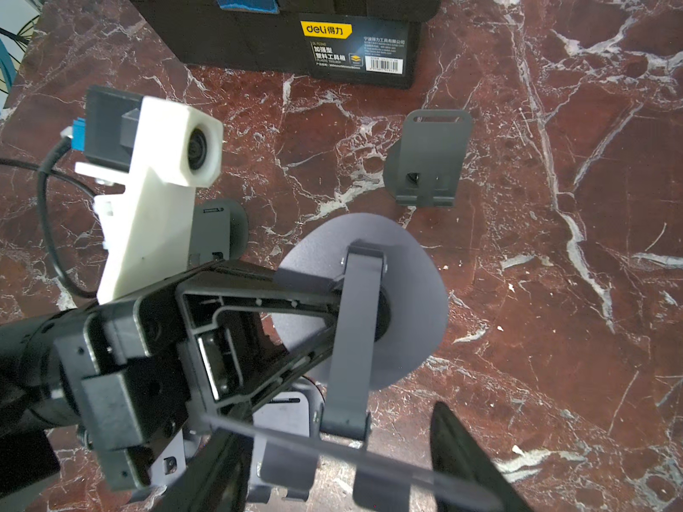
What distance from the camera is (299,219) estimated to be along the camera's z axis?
34.1cm

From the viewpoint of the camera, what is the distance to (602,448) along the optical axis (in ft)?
0.850

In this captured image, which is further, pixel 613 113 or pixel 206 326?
pixel 613 113

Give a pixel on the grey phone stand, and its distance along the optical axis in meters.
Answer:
[416, 288], 0.138 meters

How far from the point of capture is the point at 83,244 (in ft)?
1.236

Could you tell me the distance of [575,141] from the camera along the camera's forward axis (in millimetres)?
314

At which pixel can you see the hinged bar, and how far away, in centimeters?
(354, 337), 11.5 centimeters

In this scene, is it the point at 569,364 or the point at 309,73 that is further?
the point at 309,73

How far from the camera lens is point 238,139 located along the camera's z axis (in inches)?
14.71

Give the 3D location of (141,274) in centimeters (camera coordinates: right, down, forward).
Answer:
(-9.2, 0.8, 13.2)

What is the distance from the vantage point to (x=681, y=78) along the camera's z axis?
0.311 meters

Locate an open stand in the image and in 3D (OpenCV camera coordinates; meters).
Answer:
(427, 159), at (0.081, -0.084, 0.270)

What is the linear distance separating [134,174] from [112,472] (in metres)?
0.107

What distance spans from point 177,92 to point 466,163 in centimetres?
39.8

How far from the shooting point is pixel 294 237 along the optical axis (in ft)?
1.107

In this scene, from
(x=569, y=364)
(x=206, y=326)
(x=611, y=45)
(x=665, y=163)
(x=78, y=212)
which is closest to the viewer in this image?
(x=206, y=326)

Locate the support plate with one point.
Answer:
(287,462)

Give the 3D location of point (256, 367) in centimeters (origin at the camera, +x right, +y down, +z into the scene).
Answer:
(-4.3, 5.2, 14.5)

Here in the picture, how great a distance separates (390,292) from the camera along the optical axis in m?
0.139

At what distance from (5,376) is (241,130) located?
32.1 centimetres

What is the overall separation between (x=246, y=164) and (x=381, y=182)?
0.563 feet
